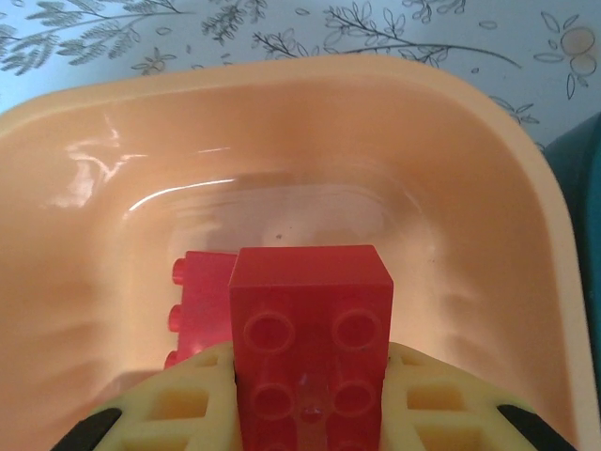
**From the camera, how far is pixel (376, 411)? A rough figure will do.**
Roughly 6 centimeters.

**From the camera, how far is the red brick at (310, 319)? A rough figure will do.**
Roughly 7 centimeters.

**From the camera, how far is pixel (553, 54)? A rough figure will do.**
Roughly 15 centimeters.

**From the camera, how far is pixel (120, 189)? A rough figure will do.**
Roughly 13 centimeters.

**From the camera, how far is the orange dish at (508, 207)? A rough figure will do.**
Roughly 9 centimeters.

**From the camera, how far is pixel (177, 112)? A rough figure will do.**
Roughly 10 centimeters.

